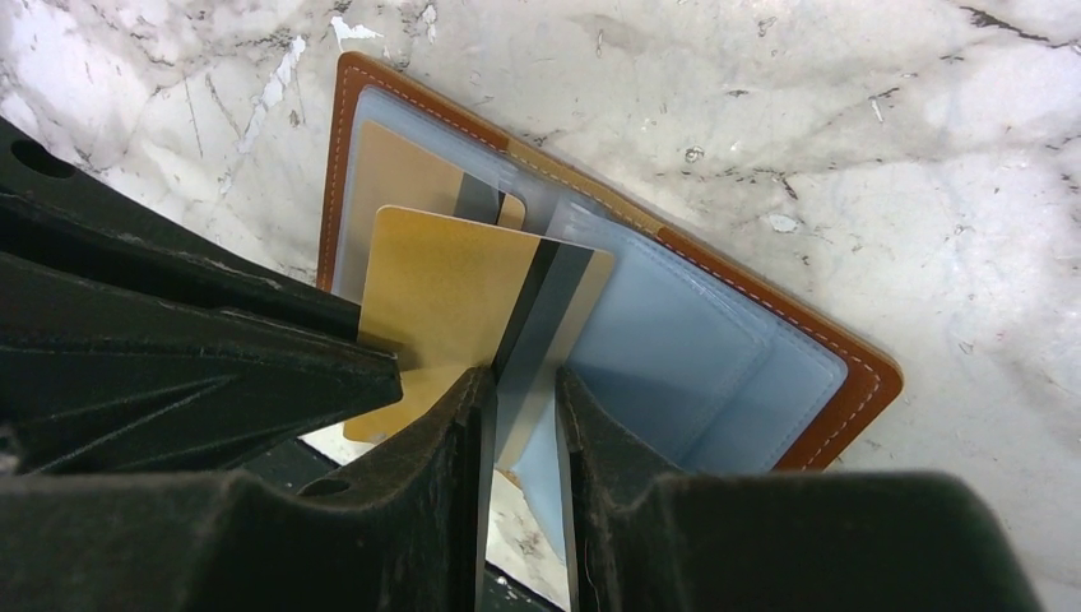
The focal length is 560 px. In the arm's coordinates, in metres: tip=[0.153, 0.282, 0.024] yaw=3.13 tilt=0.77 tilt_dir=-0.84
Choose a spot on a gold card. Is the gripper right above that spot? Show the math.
Gold card: pixel (482, 292)
Spot straight below the gripper: (524, 379)
Error right in the image ≈ -0.003 m
Error up in the image ≈ 0.027 m
Image right, in the arm's axes = (cos(yaw), sin(yaw)) = (cos(3.13), sin(3.13)) = (-1.000, 0.012)
Image up, in the arm's axes = (-sin(yaw), cos(yaw)) = (-0.012, -1.000)
Move = error right × image right + error up × image up = -0.003 × (-1.000, 0.012) + 0.027 × (-0.012, -1.000) = (0.003, -0.027) m
Goal = tip + move = (0.153, 0.282) + (0.003, -0.027) = (0.156, 0.255) m
Distance to move = √(0.003² + (-0.027)²) = 0.027 m
Lined up (within 0.02 m)? 0.027 ≥ 0.02, so no
